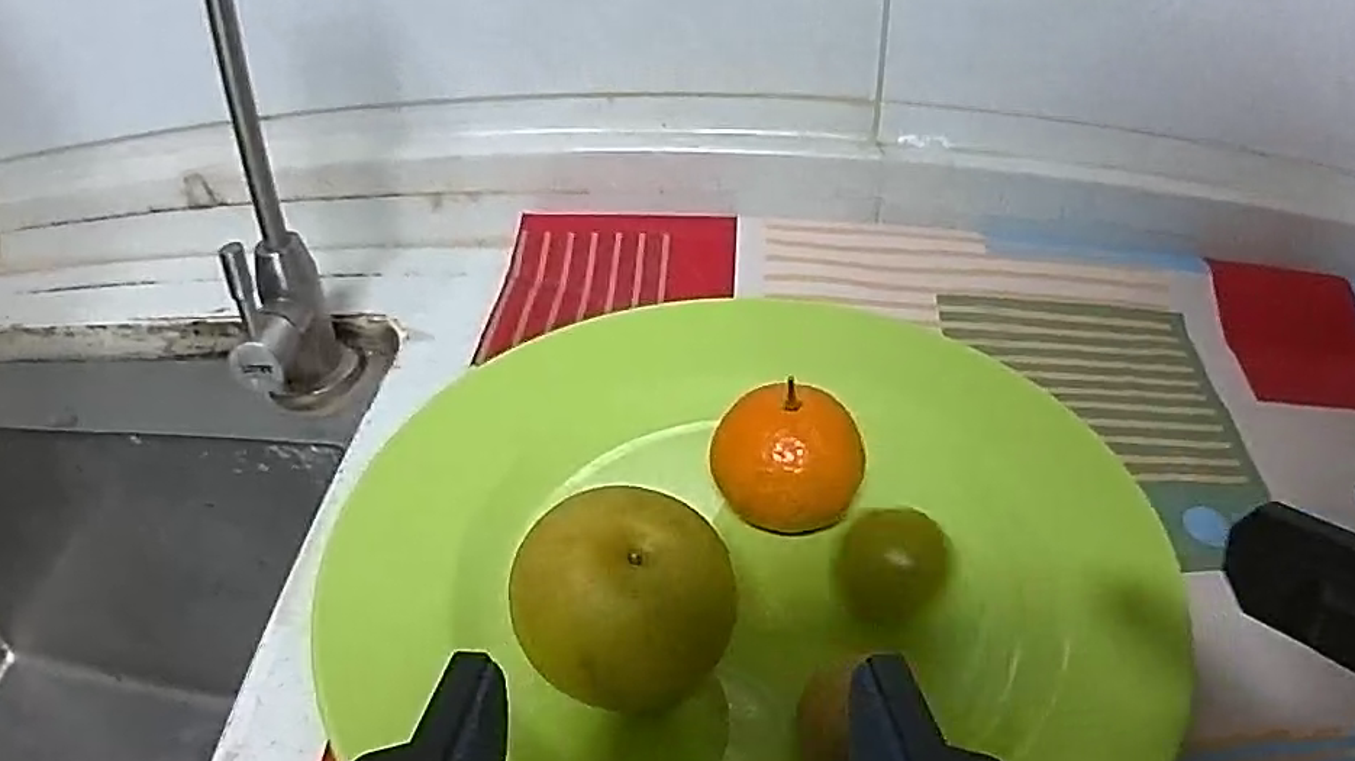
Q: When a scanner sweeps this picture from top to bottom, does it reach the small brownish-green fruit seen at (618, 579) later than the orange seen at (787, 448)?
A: yes
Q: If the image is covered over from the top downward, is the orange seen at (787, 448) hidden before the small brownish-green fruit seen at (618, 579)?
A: yes
